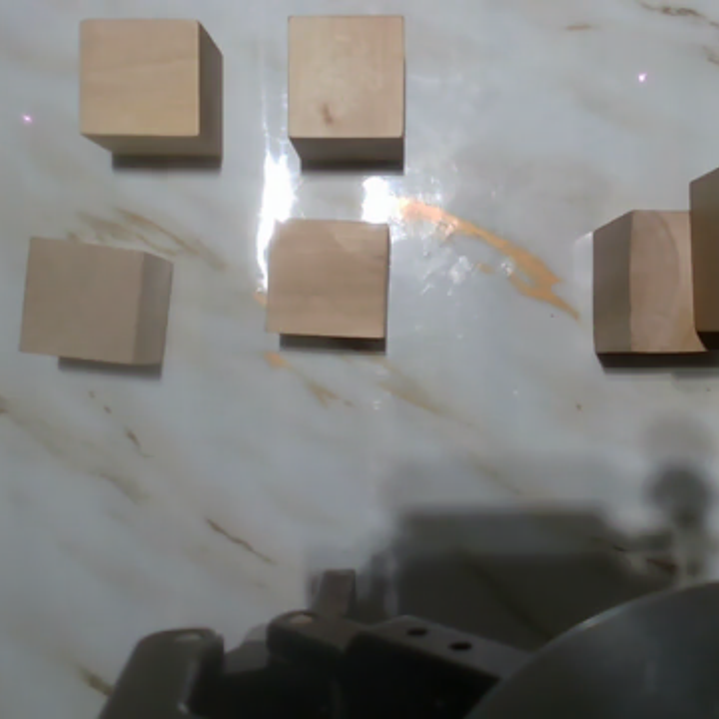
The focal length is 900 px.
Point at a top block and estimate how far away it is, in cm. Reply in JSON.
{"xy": [346, 82], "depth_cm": 37.5}
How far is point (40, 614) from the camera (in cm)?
42.9
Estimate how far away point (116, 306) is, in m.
0.377
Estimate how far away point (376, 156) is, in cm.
41.7
